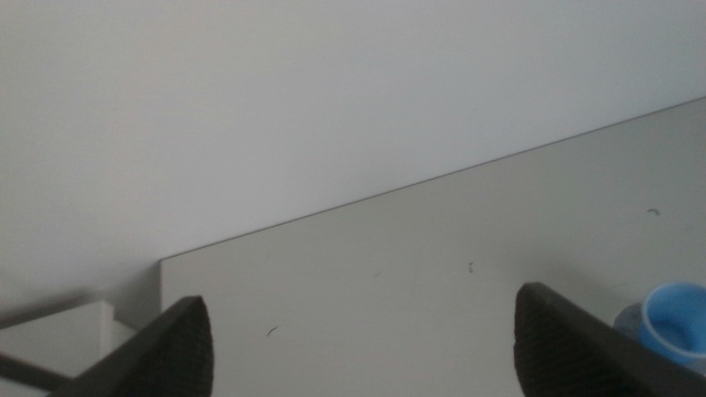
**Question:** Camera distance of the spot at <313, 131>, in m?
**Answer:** 0.555 m.

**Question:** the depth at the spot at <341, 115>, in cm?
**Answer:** 54.3 cm.

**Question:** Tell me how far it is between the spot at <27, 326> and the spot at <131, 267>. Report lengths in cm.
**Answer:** 17.2 cm.

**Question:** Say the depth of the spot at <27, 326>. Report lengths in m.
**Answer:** 0.705 m.

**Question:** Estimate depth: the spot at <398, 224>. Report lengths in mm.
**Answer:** 653 mm.

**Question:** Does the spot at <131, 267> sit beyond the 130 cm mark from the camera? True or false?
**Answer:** False.

